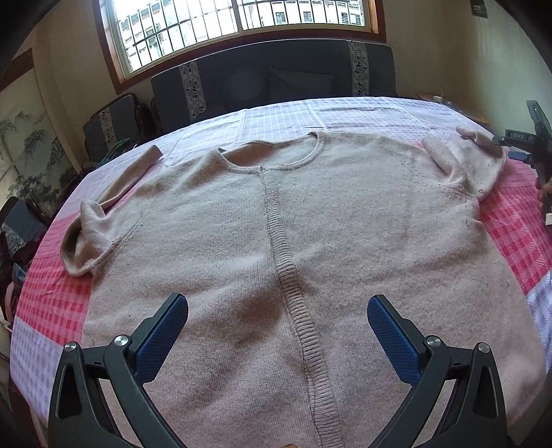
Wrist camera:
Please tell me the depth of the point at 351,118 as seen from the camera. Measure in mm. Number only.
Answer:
367
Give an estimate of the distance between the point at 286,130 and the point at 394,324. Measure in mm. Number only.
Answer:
358
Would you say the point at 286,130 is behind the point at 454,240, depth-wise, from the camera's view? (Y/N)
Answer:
Y.
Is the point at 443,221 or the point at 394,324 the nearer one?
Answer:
point at 394,324
